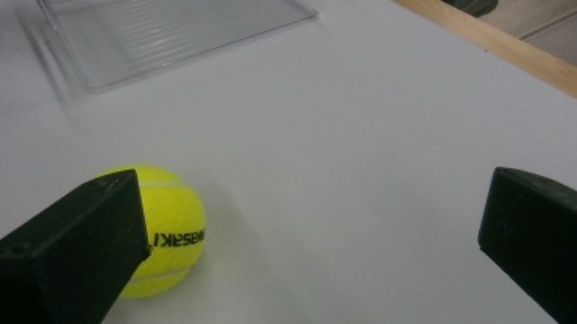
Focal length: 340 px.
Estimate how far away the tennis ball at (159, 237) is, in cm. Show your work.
Physical span ≈ 6.1 cm
Edge pixels: (150, 165), (167, 288)
Apparent span = sqrt((167 - 150)^2 + (288 - 165)^2) = 124 px
Depth = focal length * physical span / apparent span = 340 * 6.1 / 124 = 16.7 cm
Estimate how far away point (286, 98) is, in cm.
29.5
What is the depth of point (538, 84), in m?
0.33
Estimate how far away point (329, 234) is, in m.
0.21
